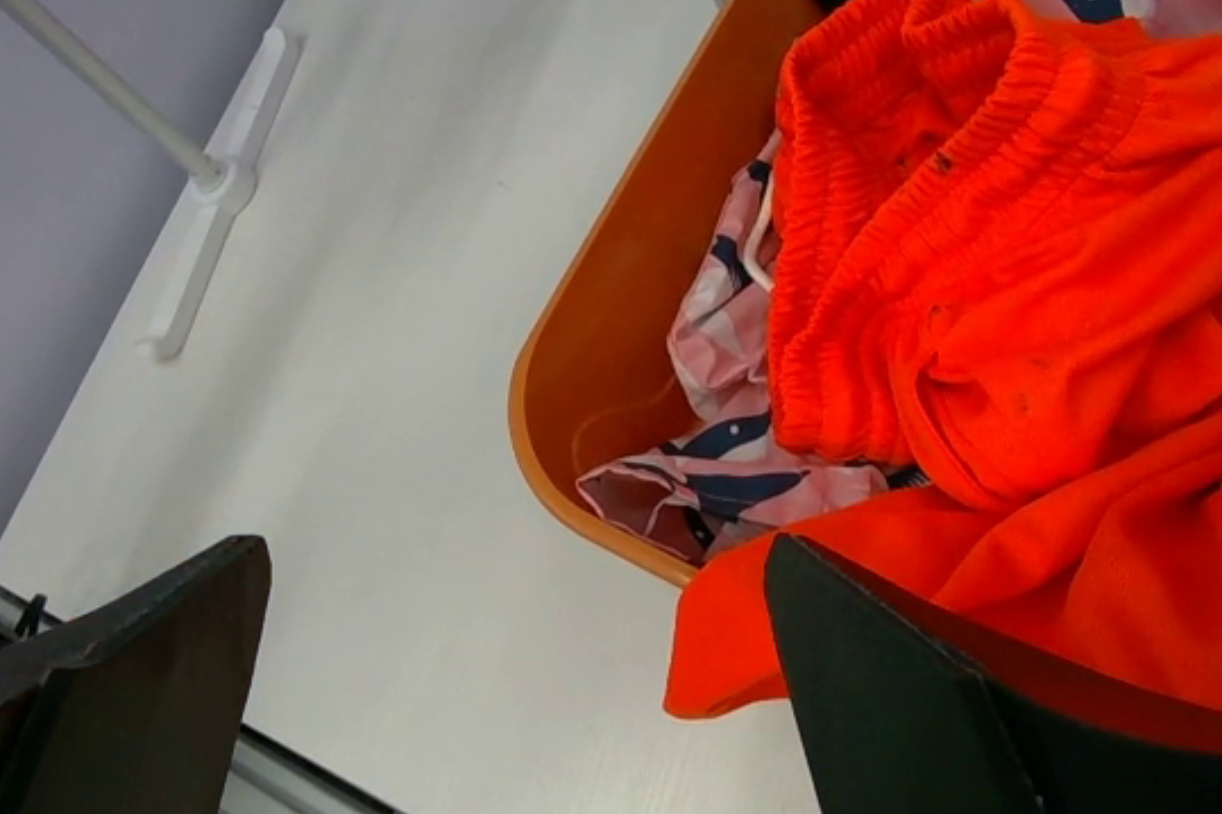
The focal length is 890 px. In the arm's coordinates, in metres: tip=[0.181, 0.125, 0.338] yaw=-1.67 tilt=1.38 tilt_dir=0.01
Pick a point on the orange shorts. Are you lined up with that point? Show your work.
Orange shorts: pixel (1014, 246)
Spot straight below the gripper: (863, 765)
Error right in the picture ≈ 0.104 m
Error up in the picture ≈ 0.148 m
Picture right, in the arm's axes = (cos(yaw), sin(yaw)) = (cos(-1.67), sin(-1.67)) = (-0.099, -0.995)
Picture up, in the arm's axes = (-sin(yaw), cos(yaw)) = (0.995, -0.099)
Move = error right * picture right + error up * picture up = 0.104 * (-0.099, -0.995) + 0.148 * (0.995, -0.099) = (0.137, -0.118) m
Target = tip + move = (0.181, 0.125) + (0.137, -0.118) = (0.318, 0.007) m
Length of the move = sqrt(0.137^2 + (-0.118)^2) = 0.181 m
Lined up (within 0.02 m)? 0.181 >= 0.02, so no
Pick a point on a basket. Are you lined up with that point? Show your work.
Basket: pixel (617, 366)
Spot straight below the gripper: (863, 765)
Error right in the picture ≈ -0.061 m
Error up in the picture ≈ 0.167 m
Picture right, in the arm's axes = (cos(yaw), sin(yaw)) = (cos(-1.67), sin(-1.67)) = (-0.099, -0.995)
Picture up, in the arm's axes = (-sin(yaw), cos(yaw)) = (0.995, -0.099)
Move = error right * picture right + error up * picture up = -0.061 * (-0.099, -0.995) + 0.167 * (0.995, -0.099) = (0.172, 0.044) m
Target = tip + move = (0.181, 0.125) + (0.172, 0.044) = (0.353, 0.169) m
Length of the move = sqrt(0.172^2 + 0.044^2) = 0.178 m
Lined up (within 0.02 m)? 0.178 >= 0.02, so no
